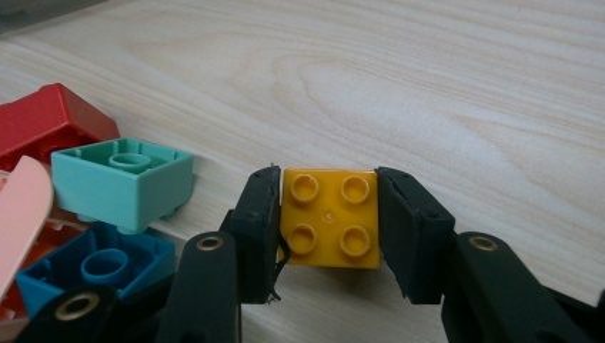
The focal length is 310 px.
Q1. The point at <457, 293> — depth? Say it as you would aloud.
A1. Sixty-seven millimetres

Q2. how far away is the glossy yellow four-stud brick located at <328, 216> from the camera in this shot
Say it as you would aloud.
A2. Ninety millimetres

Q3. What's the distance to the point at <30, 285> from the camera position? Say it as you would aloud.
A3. Eighty-nine millimetres

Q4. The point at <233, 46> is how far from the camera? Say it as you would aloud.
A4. One hundred forty-eight millimetres

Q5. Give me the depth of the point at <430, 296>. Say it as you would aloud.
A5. Seventy-four millimetres

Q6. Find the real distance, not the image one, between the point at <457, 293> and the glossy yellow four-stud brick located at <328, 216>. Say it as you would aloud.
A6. Thirty-seven millimetres

